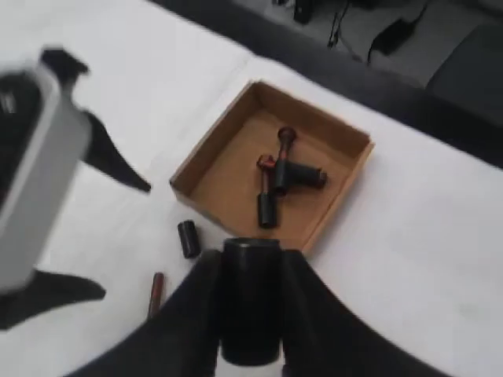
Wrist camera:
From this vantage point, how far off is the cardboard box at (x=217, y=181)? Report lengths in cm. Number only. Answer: 42.4
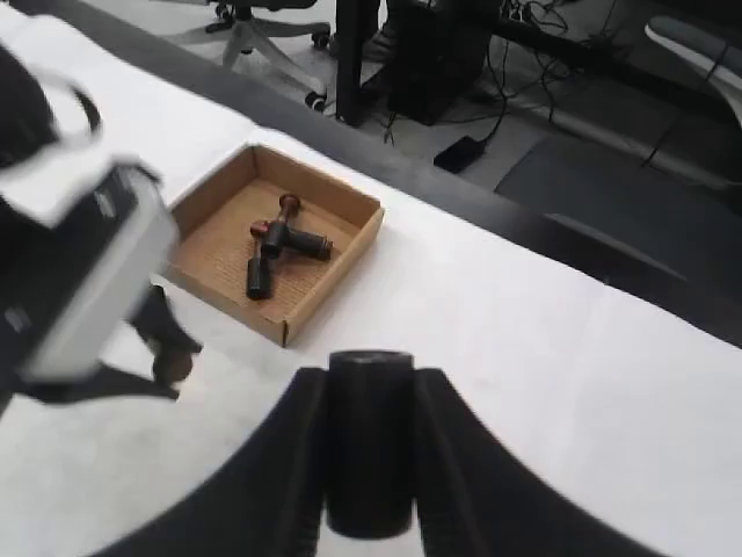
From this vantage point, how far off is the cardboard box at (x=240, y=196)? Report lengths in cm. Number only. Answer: 55.4
